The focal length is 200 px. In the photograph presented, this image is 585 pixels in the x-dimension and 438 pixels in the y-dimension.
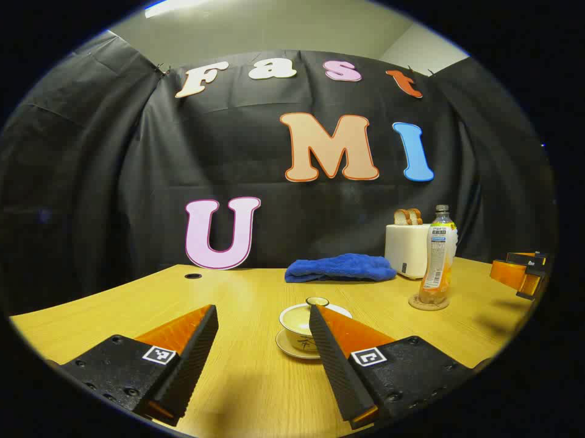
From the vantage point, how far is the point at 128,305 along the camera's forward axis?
0.773ft

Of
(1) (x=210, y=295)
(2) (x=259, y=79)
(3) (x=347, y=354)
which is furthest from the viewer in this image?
(2) (x=259, y=79)

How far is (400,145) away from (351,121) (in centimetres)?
23.9

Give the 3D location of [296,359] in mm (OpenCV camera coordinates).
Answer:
(12, 189, 176)

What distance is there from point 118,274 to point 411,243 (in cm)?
101.9

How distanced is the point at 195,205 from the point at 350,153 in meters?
0.627

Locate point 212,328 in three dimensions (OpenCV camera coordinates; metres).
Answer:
(-0.055, 0.091, 0.111)

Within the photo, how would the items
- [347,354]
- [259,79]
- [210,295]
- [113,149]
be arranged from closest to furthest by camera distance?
[347,354], [210,295], [113,149], [259,79]

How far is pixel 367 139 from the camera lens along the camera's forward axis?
688 mm

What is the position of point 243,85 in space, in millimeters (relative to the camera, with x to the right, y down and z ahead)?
(-200, -713, 687)

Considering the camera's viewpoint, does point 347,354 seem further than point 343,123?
No

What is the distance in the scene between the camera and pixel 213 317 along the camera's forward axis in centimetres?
12.0

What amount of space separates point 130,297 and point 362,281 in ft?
1.878

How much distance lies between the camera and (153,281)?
401 mm

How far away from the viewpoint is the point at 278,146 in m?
0.686

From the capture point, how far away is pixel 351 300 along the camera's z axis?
360 mm

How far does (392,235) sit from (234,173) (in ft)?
1.986

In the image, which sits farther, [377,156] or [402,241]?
[377,156]

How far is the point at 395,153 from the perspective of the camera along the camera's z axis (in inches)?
27.12

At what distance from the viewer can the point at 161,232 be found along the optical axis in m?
0.621

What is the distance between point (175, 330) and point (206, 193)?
657 mm

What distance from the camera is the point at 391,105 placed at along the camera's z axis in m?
0.689
